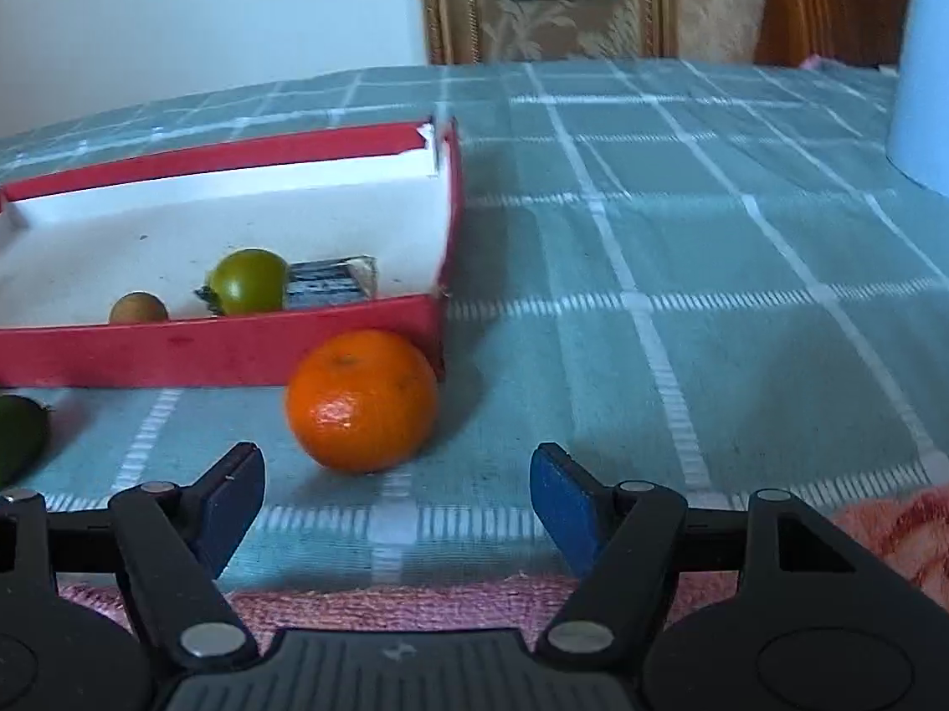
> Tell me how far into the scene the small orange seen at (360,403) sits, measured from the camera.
Close to 17.0 cm.
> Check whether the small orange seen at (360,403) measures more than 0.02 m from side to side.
yes
